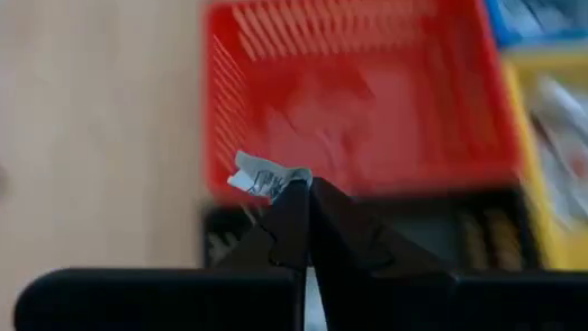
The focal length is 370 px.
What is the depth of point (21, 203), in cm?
23.8
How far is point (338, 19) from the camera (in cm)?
22.0
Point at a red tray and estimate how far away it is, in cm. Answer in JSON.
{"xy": [355, 94], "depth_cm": 24.2}
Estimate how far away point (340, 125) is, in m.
0.237
